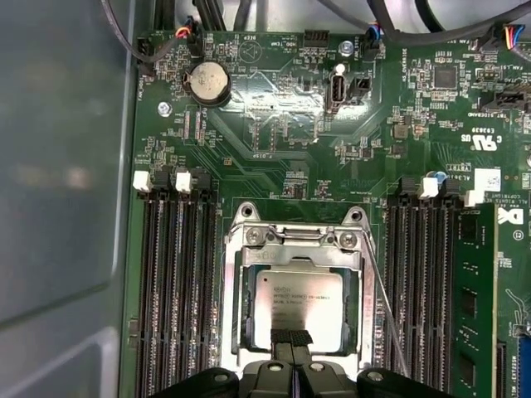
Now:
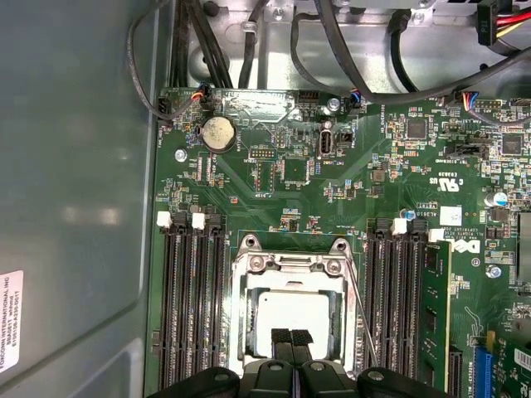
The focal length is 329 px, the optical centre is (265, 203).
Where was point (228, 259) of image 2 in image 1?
[220, 233]
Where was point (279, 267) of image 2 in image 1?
[281, 240]
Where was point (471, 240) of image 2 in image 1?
[512, 208]
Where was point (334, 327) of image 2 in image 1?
[349, 313]
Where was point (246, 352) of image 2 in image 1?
[242, 345]
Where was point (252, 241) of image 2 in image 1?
[249, 210]
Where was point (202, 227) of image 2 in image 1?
[187, 190]
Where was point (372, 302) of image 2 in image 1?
[395, 283]
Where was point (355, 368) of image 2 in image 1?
[374, 363]
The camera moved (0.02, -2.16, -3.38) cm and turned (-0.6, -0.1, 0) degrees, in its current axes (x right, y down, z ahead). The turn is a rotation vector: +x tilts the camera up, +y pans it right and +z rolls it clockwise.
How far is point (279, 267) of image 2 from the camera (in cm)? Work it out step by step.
Match in image 1: (281, 240)
Lens distortion: small
With the camera's turn undone = (281, 240) rotated by (0.6, 0.1, 0) degrees = (282, 237)
Disparity in y = 237 - 267 = -30 px
Pixels from centre = 237 - 203 = 34 px
Depth = (focal length × move down - pixels from centre × move ahead) / disparity = (329 × (-2.16) - 34 × (-3.38)) / (-30) = (-710.64 - (-114.92)) / (-30) = -595.72 / (-30) = 19.9 cm
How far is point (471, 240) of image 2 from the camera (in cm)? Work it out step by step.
Match in image 1: (512, 208)
Lens distortion: small
With the camera's turn undone = (512, 208) rotated by (0.6, 0.1, 0) degrees = (513, 205)
Disparity in x = 513 - 471 = 42 px
Pixels from centre = 513 - 265 = 248 px
Depth = (focal length × move right - pixels from centre × move ahead) / disparity = (329 × 0.02 - 248 × (-3.38)) / 42 = (6.58 - (-838.24)) / 42 = 844.82 / 42 = 20.1 cm
